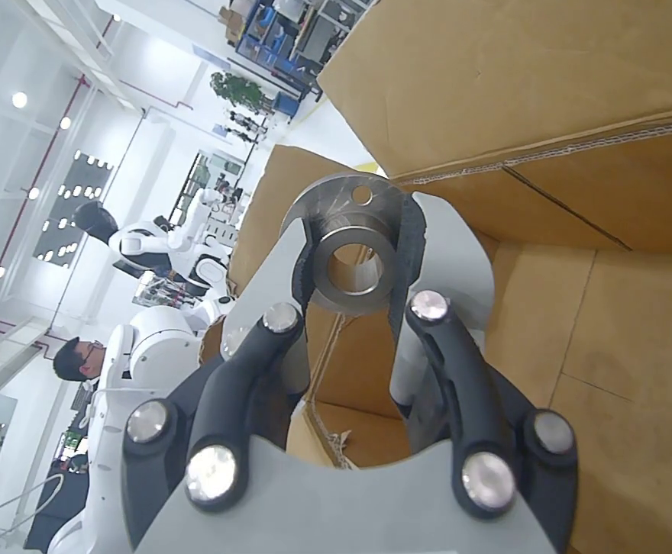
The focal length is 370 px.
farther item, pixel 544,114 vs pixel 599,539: pixel 599,539
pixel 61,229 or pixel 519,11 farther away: pixel 61,229
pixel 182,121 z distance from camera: 716 centimetres
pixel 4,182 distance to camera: 634 centimetres
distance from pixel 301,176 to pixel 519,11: 24 centimetres
